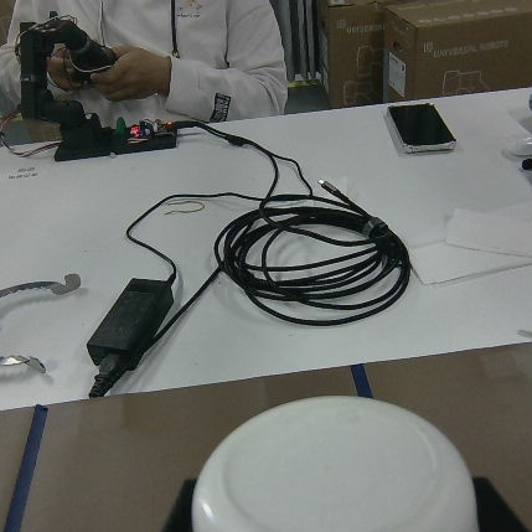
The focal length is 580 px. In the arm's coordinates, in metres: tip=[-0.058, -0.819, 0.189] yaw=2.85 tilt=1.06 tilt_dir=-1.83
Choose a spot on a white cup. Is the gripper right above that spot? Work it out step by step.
White cup: pixel (331, 495)
Going straight down, the gripper lands at: (333, 505)
Gap right in the picture ≈ -0.001 m
Gap up in the picture ≈ -0.028 m
Picture right, in the arm's axes = (cos(yaw), sin(yaw)) = (cos(2.85), sin(2.85)) = (-0.958, 0.287)
Picture up, in the arm's axes = (-sin(yaw), cos(yaw)) = (-0.287, -0.958)
Move = gap right × picture right + gap up × picture up = -0.001 × (-0.958, 0.287) + (-0.028) × (-0.287, -0.958) = (0.009, 0.027) m
Target = tip + move = (-0.058, -0.819) + (0.009, 0.027) = (-0.049, -0.792) m
Distance to move = √(0.009² + 0.027²) = 0.028 m
Lined up (within 0.02 m)? 0.028 ≥ 0.02, so no
